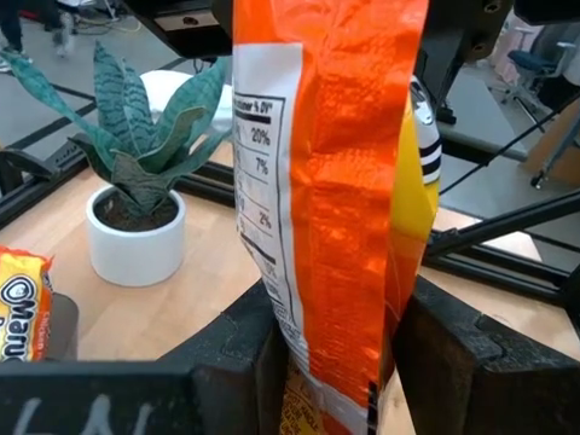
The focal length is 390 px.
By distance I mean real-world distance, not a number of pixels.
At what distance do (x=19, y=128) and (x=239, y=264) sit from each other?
2.246 metres

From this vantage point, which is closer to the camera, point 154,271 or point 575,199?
point 154,271

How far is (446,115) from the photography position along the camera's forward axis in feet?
2.845

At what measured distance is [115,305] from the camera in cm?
40.3

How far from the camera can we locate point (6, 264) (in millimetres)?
288

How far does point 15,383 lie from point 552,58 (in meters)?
5.470

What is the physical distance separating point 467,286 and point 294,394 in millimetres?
521

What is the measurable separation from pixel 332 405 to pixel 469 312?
0.107 ft

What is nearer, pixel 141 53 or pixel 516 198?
pixel 516 198

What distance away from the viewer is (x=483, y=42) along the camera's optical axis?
14.0cm

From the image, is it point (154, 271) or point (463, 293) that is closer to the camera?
point (154, 271)

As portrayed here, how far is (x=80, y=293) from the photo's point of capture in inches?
15.93

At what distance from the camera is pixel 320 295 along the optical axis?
65 millimetres

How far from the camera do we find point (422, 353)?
0.078 m

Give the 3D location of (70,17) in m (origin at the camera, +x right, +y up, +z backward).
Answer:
(-1.912, 1.745, -3.471)

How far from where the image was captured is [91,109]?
2493mm

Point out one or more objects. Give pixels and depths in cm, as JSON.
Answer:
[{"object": "potted plant", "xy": [138, 181], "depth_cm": 35.8}]

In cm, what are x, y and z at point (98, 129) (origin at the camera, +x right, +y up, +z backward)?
(-17.2, 7.9, -35.8)
